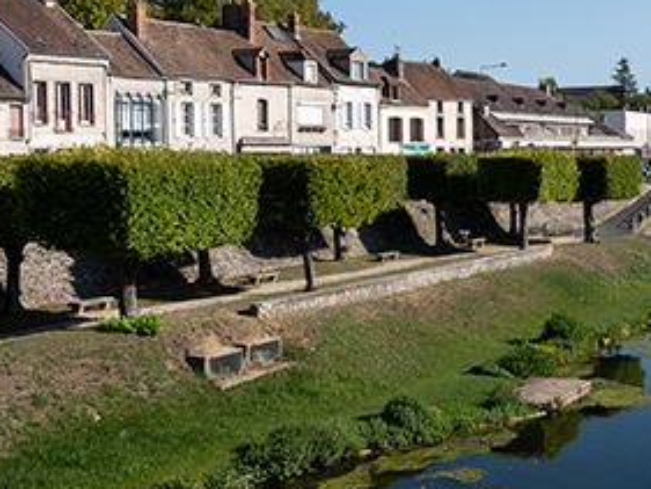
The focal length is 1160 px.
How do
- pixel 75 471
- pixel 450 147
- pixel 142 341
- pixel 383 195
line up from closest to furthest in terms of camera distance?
pixel 75 471
pixel 142 341
pixel 383 195
pixel 450 147

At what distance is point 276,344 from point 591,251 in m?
25.6

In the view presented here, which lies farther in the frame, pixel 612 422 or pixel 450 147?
pixel 450 147

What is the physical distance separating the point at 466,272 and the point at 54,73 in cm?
1886

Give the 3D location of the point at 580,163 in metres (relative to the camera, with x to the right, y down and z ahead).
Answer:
(13.33, -4.25, 59.39)

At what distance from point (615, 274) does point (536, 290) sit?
7.61m

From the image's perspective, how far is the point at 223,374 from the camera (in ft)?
108

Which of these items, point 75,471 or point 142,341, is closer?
point 75,471

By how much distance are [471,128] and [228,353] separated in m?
48.5

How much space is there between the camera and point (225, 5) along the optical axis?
212 feet

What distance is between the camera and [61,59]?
50.0 metres

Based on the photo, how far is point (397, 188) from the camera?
51.4m

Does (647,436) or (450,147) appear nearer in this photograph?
(647,436)

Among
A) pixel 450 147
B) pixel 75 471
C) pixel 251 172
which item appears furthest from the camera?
pixel 450 147

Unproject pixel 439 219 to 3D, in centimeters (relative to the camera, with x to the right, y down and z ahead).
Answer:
(556, -124, 5630)

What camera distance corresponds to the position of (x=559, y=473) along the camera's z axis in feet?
89.5

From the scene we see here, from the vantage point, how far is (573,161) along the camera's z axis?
57900 mm

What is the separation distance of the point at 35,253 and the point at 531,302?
19.1 meters

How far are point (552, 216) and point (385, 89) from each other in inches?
509

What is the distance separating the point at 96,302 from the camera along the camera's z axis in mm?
35583

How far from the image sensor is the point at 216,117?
58659 millimetres

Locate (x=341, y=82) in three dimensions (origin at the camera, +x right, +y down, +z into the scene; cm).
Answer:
(100, -910, 6544)

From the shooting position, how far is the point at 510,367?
3733 centimetres
